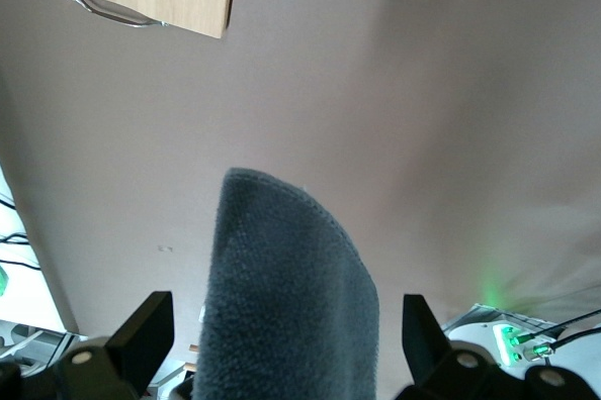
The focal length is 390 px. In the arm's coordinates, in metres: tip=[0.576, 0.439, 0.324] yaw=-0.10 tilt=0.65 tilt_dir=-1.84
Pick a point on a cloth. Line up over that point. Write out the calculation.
Cloth: at (290, 328)
Where the gripper would land: (343, 1)
Offset right in the picture ≈ 0.005 m, ignoring height (the point only appears left of the landing spot because of the viewpoint)
Offset up in the picture ≈ 0.023 m, ignoring height (the point only appears below the landing spot because of the viewpoint)
Picture right, in the arm's axes = (cos(yaw), sin(yaw)) = (cos(-0.10), sin(-0.10)) = (0.995, -0.100)
Picture up, in the arm's axes = (-sin(yaw), cos(yaw)) = (0.100, 0.995)
Move = offset right × picture right + offset up × picture up = 0.005 × (0.995, -0.100) + 0.023 × (0.100, 0.995) = (0.007, 0.022) m
Target = tip + move = (0.576, 0.439) + (0.007, 0.022) = (0.583, 0.461) m
Length of the move = √(0.007² + 0.022²) = 0.023 m
Already lined up (within 0.02 m)? 0.023 ≥ 0.02, so no
